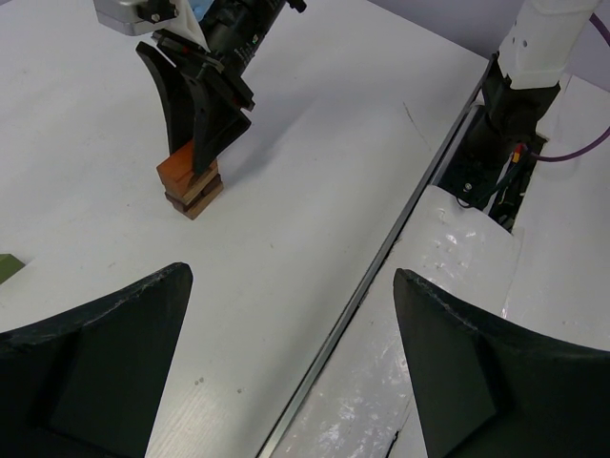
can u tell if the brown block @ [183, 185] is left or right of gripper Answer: Left
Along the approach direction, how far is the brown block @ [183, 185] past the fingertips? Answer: 20.6 cm
